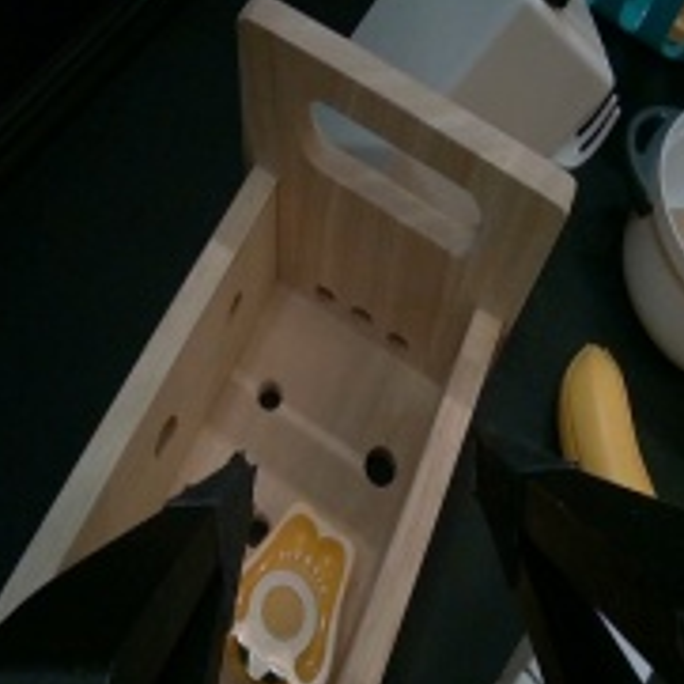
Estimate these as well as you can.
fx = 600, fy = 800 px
- what depth is pixel 436,462 at
I need it in inches. Number only.
= 8.1
- I'm trying to tell which is farther from the camera, pixel 655,470 or pixel 266,587.
= pixel 655,470
- How far away does pixel 451,402 sit from the point where this was shot? I need it in inches. Number only.
= 8.5
